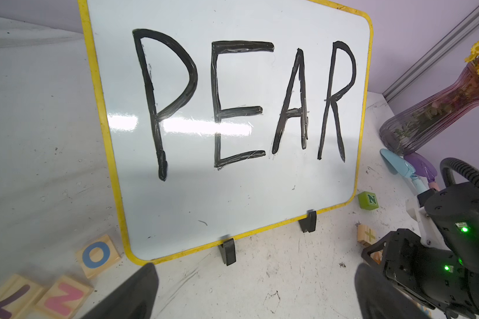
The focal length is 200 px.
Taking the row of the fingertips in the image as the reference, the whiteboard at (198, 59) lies above it.
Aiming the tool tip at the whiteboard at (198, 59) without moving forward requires 6 centimeters left and 9 centimeters up.
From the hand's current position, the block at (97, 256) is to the left.
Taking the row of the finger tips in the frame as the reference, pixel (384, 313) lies below it.
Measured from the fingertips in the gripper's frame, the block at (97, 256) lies 17 centimeters left, 9 centimeters down and 8 centimeters forward.
